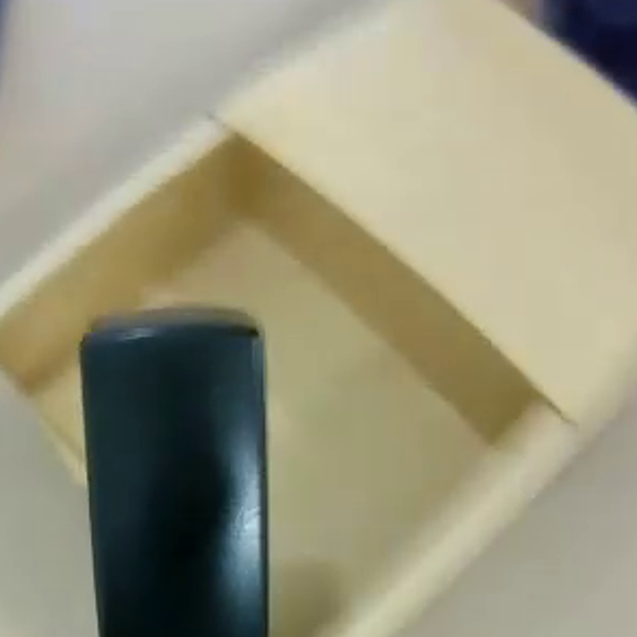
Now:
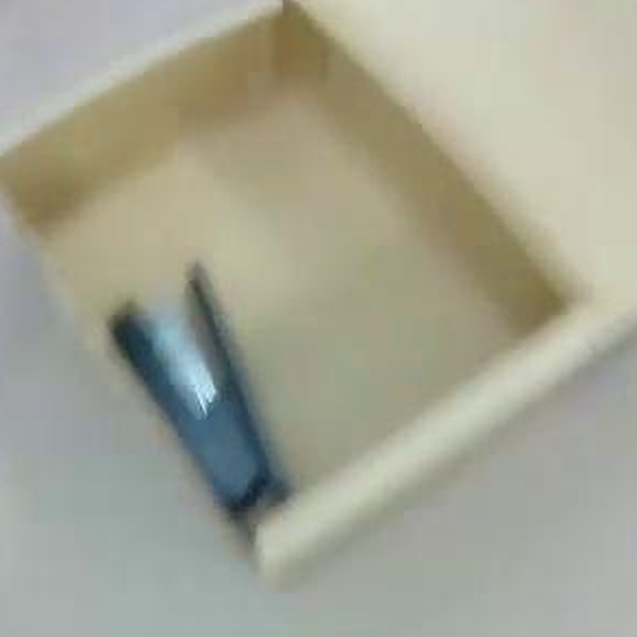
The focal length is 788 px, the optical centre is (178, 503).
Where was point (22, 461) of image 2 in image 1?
[41, 617]
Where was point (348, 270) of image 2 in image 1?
[329, 394]
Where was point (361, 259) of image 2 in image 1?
[340, 382]
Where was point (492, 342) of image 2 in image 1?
[474, 442]
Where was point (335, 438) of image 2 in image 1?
[338, 557]
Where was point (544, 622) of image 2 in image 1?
out of view
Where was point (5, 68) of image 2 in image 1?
out of view
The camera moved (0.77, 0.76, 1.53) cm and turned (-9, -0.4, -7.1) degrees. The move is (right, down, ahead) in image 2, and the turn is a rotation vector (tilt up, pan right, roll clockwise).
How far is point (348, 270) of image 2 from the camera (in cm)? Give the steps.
Match in image 1: (329, 394)
Lens distortion: too large to triangulate
Depth ≈ 39.7 cm
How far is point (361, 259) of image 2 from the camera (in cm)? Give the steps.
Match in image 1: (340, 382)
Lens distortion: too large to triangulate
Depth ≈ 39.7 cm
